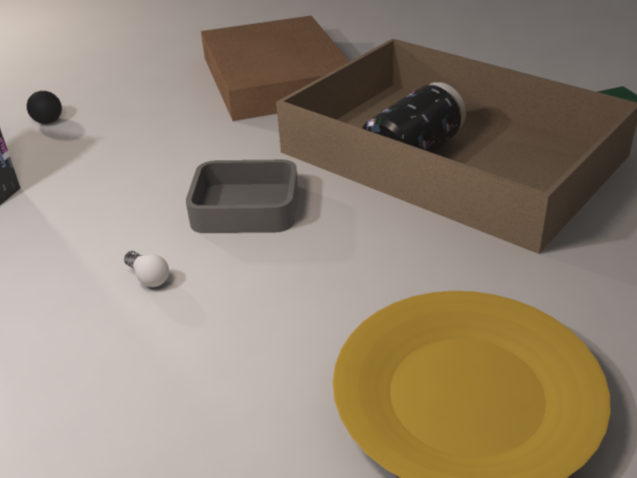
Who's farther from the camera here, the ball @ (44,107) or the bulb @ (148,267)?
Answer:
The ball.
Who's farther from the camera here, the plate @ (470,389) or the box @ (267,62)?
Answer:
The box.
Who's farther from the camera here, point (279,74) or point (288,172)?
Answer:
Point (279,74).
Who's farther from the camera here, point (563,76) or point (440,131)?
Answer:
Point (563,76).
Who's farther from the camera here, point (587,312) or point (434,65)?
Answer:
Point (434,65).
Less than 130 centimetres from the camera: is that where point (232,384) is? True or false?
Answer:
True.
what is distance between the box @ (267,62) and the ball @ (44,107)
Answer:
Around 32.8 centimetres.
